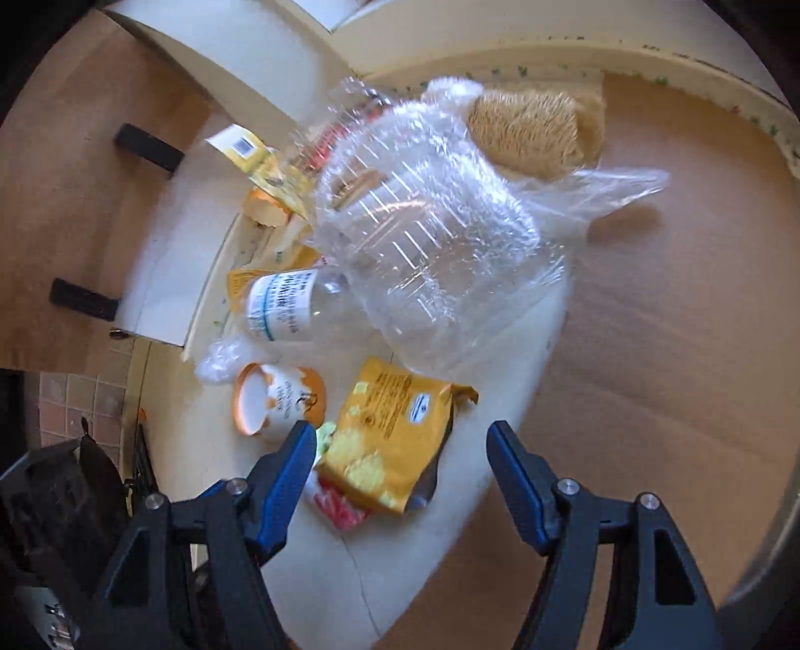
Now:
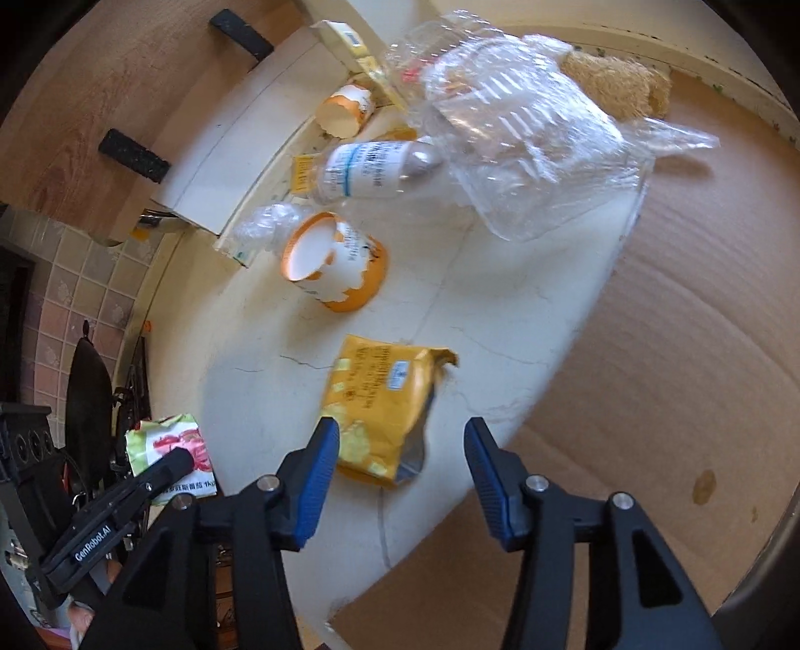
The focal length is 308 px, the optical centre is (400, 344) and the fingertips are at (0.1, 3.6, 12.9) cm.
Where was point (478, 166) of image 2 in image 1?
[382, 300]
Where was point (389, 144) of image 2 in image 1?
[296, 280]
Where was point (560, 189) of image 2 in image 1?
[467, 322]
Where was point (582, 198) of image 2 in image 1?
[497, 317]
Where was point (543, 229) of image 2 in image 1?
[455, 361]
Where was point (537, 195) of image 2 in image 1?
[442, 335]
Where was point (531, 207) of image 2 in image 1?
[438, 347]
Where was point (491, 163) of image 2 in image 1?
[390, 301]
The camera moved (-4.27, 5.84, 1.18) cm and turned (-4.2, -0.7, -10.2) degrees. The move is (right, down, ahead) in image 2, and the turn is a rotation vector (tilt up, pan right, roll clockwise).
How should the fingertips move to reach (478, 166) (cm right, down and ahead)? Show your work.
Same point in image 1: (382, 300)
Lens distortion: too large to triangulate
Estimated depth ~ 14.0 cm
Right of the camera ~ 4.2 cm
Down from the camera ~ -9.4 cm
Offset = (right, down, depth) - fingertips = (4.2, -9.4, 14.0) - (0.1, 3.6, 12.9) = (4.1, -13.0, 1.1) cm
If I closed now, would that point be between the fingertips? no
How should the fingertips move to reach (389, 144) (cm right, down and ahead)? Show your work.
Same point in image 1: (296, 280)
Lens distortion: too large to triangulate
Estimated depth ~ 14.6 cm
Right of the camera ~ -0.6 cm
Down from the camera ~ -11.2 cm
Offset = (right, down, depth) - fingertips = (-0.6, -11.2, 14.6) - (0.1, 3.6, 12.9) = (-0.7, -14.8, 1.7) cm
If I closed now, would that point be between the fingertips? no
